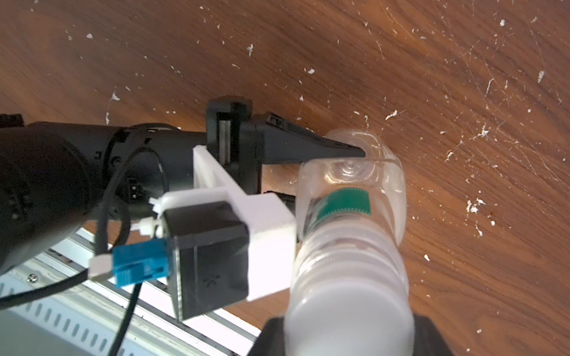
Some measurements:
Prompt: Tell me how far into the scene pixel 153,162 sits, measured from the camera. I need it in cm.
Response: 19.0cm.

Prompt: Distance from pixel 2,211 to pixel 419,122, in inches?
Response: 10.8in.

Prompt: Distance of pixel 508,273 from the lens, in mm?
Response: 282mm.

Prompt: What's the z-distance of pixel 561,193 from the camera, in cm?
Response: 25.5cm.

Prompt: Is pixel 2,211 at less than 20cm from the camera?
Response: Yes.

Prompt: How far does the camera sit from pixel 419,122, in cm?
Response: 26.6cm.

